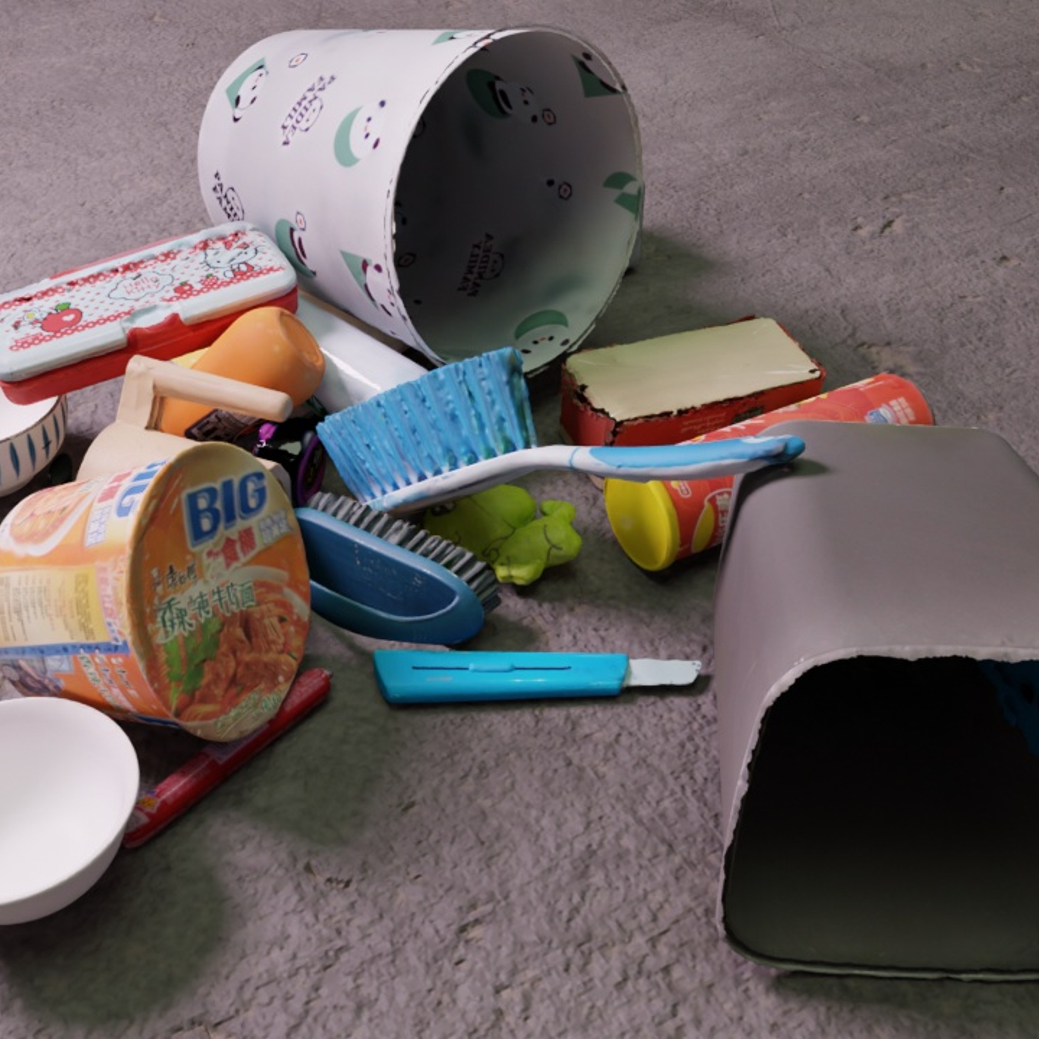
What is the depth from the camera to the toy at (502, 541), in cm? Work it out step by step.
Edges: (428, 510), (575, 559)
Real size parallel to the image plane ≈ 9.6 cm
Apparent size = √((575 - 428)² + (559 - 510)²) = 155 px
Focal length ≈ 1320 px
Depth = focal length · real size / apparent size = 1320 · 9.6 / 155 = 81.8 cm
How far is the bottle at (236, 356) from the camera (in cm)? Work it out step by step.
Edges: (162, 403), (325, 363)
Real size parallel to the image plane ≈ 10.8 cm
Apparent size = √((325 - 162)² + (403 - 363)²) = 168 px
Depth = focal length · real size / apparent size = 1320 · 10.8 / 168 = 84.9 cm
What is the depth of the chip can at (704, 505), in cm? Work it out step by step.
Edges: (613, 535), (920, 394)
Real size parallel to the image plane ≈ 21.5 cm
Apparent size = √((920 - 613)² + (535 - 394)²) = 338 px
Depth = focal length · real size / apparent size = 1320 · 21.5 / 338 = 84.0 cm
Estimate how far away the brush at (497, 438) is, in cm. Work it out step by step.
Edges: (349, 488), (801, 438)
Real size parallel to the image plane ≈ 25.3 cm
Apparent size = √((801 - 349)² + (488 - 438)²) = 455 px
Depth = focal length · real size / apparent size = 1320 · 25.3 / 455 = 73.4 cm
